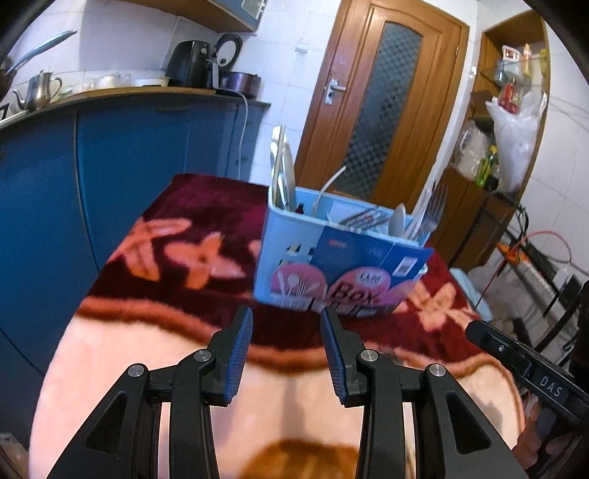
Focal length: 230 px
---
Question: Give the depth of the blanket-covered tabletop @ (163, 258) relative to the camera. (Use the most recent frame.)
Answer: That's 9.8 inches.

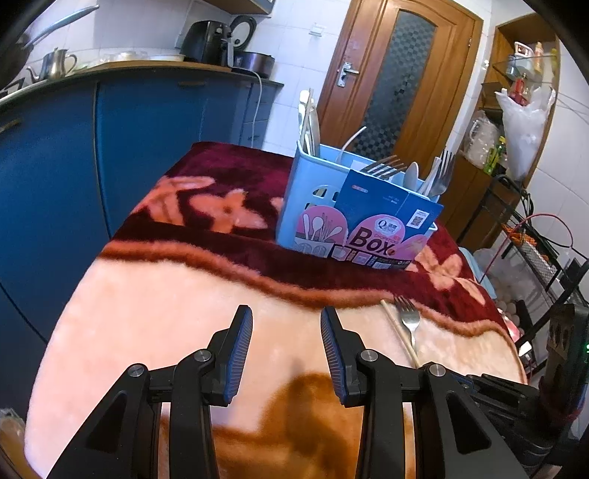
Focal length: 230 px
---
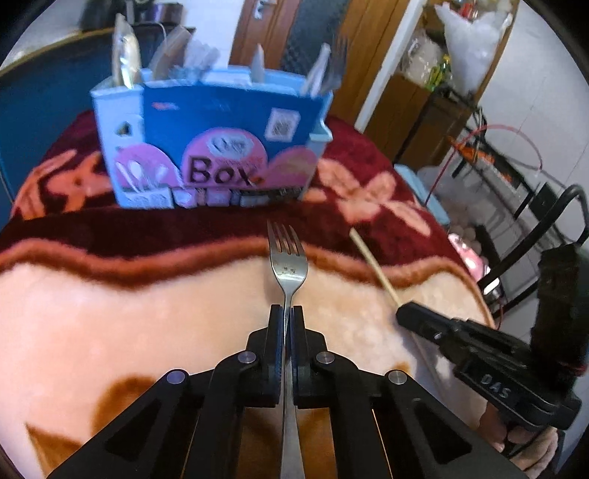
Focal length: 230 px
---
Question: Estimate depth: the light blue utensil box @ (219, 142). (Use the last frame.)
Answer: I'd estimate 5.5 inches.

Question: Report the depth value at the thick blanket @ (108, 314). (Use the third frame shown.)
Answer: Estimated at 4.1 inches.

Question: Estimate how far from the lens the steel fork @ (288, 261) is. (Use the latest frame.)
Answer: Roughly 5.3 inches from the viewpoint.

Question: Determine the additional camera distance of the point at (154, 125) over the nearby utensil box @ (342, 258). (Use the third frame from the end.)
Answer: Around 13.8 inches deeper.

